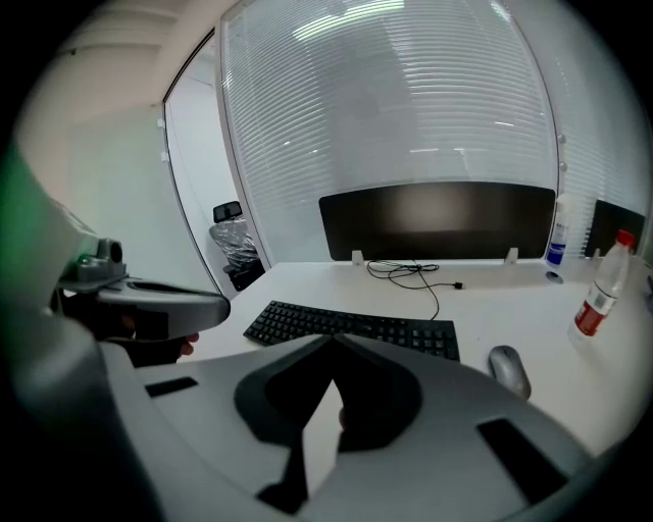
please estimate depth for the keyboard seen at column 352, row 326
289 millimetres
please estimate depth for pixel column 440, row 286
352 millimetres
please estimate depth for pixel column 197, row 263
1157 millimetres
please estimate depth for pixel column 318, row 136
432 millimetres
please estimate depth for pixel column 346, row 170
456 millimetres
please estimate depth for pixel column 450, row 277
369 millimetres
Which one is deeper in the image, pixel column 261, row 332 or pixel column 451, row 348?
pixel column 261, row 332
